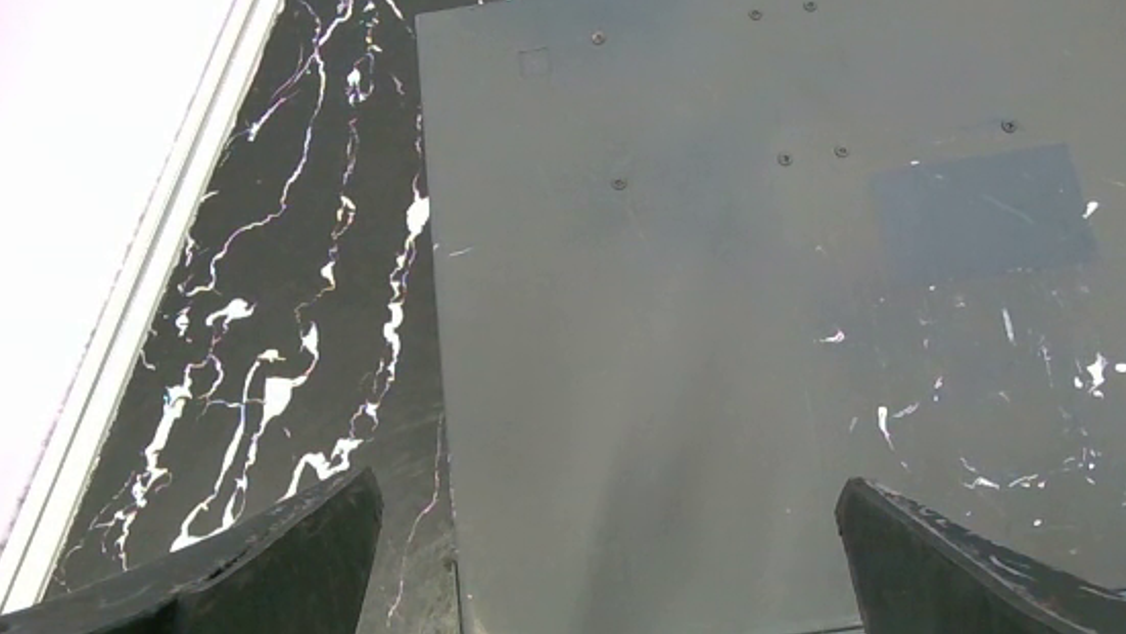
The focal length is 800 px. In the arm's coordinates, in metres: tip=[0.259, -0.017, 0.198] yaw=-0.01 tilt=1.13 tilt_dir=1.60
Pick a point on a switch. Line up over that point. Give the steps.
Switch: pixel (785, 307)
Spot straight below the gripper: (644, 555)
Error right in the image ≈ 0.054 m
Error up in the image ≈ 0.094 m
Image right, in the arm's axes = (cos(yaw), sin(yaw)) = (cos(-0.01), sin(-0.01)) = (1.000, -0.010)
Image up, in the arm's axes = (-sin(yaw), cos(yaw)) = (0.010, 1.000)
Move = error right × image right + error up × image up = 0.054 × (1.000, -0.010) + 0.094 × (0.010, 1.000) = (0.055, 0.093) m
Target = tip + move = (0.259, -0.017) + (0.055, 0.093) = (0.314, 0.076) m
Distance to move = √(0.055² + 0.093²) = 0.108 m
Lined up already (within 0.02 m)? 0.108 ≥ 0.02, so no
